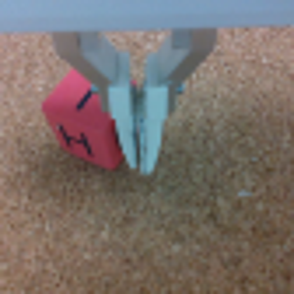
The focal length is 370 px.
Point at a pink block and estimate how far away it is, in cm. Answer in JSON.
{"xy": [78, 120], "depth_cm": 16.2}
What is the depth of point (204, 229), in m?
0.176
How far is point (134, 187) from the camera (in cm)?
18.8
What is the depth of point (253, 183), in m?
0.187
